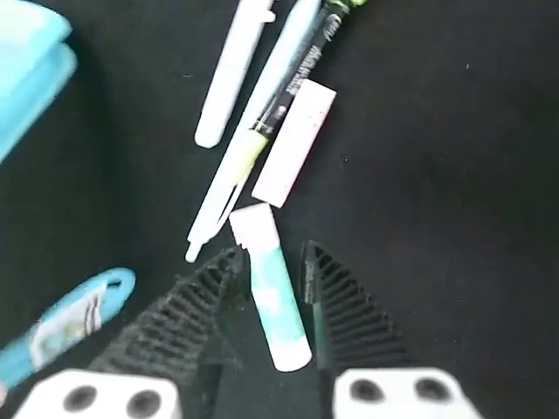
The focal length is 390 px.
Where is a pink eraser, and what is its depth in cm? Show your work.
Location: (293, 140)
Edges: (266, 201), (321, 84)
Size in pixels = √((321 - 266)² + (201 - 84)²) = 129 px
True size ≈ 6.1 cm
Depth = focal length · true size / size in pixels = 390 · 6.1 / 129 = 18.4 cm
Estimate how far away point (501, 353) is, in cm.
20.6
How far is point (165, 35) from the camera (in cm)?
19.5
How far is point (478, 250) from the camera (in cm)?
20.2
